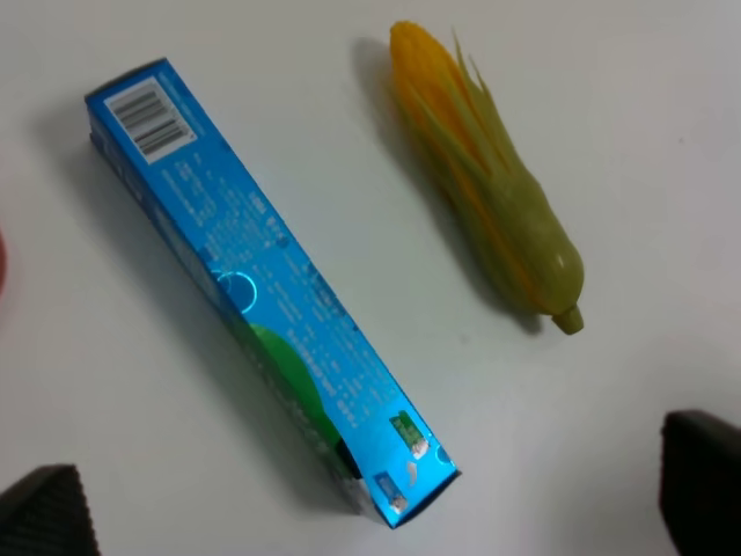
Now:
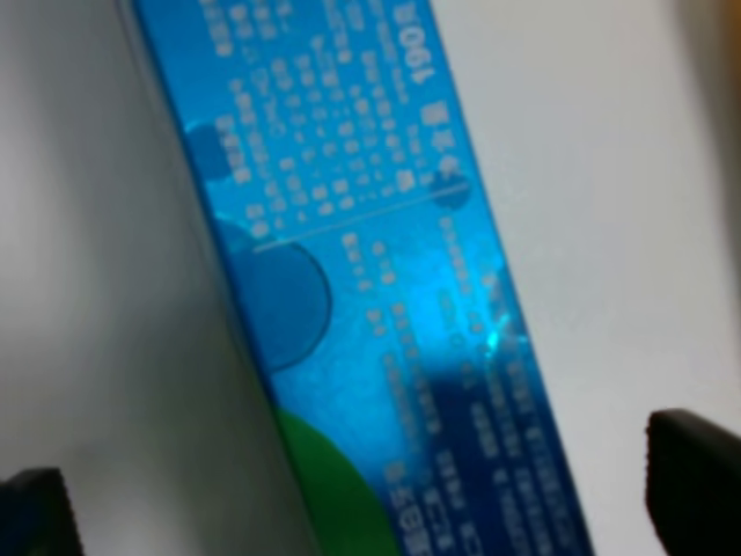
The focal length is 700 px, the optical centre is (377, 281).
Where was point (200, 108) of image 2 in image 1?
[198, 241]
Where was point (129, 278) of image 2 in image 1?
[181, 319]
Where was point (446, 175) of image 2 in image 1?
[280, 239]
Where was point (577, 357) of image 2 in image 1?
[383, 301]
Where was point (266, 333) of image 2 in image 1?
[237, 301]
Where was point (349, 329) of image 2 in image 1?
[263, 293]
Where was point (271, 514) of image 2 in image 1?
[267, 400]
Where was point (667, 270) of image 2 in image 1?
[414, 252]
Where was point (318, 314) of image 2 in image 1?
[252, 291]
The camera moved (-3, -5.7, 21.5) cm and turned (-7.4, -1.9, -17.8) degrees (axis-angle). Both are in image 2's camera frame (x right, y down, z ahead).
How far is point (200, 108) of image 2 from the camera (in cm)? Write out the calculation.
In image 1: (198, 241)
Lens distortion: small
With the camera's turn undone = (198, 241) rotated by (7.4, 1.9, 17.8) degrees = (254, 101)
Disparity in x = 254 - 200 = 54 px
Pixels from centre = 254 - 377 = -123 px
Depth = (focal length * move right - pixels from centre * move ahead) / disparity = (700 * (-3) - (-123) * 21.5) / 54 = (-2100 - (-2644.5)) / 54 = 544.5 / 54 = 10.1 cm
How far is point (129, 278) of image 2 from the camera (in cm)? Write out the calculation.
In image 1: (181, 319)
Lens distortion: small
With the camera's turn undone = (181, 319) rotated by (7.4, 1.9, 17.8) degrees = (216, 172)
Disparity in y = 172 - 278 = -106 px
Pixels from centre = 172 - 281 = -109 px
Depth = (focal length * move down - pixels from centre * move ahead) / disparity = (700 * (-5.7) - (-109) * 21.5) / (-106) = (-3990 - (-2343.5)) / (-106) = -1646.5 / (-106) = 15.5 cm
